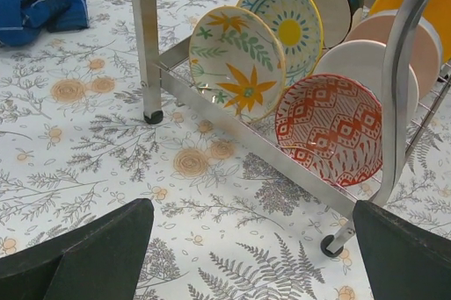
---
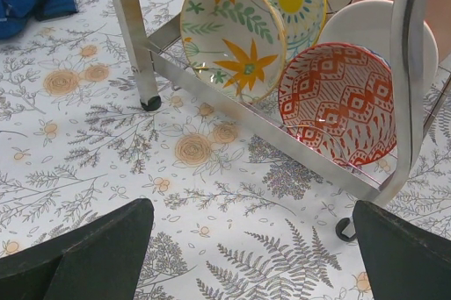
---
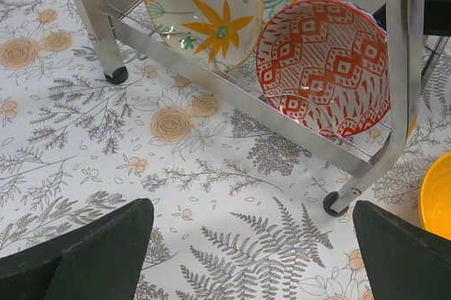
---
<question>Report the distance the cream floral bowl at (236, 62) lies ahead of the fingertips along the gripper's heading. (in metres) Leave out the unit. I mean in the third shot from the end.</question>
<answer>0.266</answer>
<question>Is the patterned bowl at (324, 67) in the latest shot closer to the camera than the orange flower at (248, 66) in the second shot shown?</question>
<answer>Yes</answer>
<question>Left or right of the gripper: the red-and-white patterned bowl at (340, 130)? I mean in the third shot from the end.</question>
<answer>right</answer>
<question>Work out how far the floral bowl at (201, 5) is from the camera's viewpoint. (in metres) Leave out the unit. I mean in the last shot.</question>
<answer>0.332</answer>
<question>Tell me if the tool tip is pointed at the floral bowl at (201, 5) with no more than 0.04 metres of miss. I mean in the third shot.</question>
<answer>No</answer>
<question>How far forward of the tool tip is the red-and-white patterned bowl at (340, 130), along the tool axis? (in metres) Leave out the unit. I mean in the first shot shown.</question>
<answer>0.184</answer>
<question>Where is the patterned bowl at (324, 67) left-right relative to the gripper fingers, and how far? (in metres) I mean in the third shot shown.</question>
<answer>0.059 to the right</answer>
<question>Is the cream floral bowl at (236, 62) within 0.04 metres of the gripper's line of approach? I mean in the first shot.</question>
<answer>No</answer>
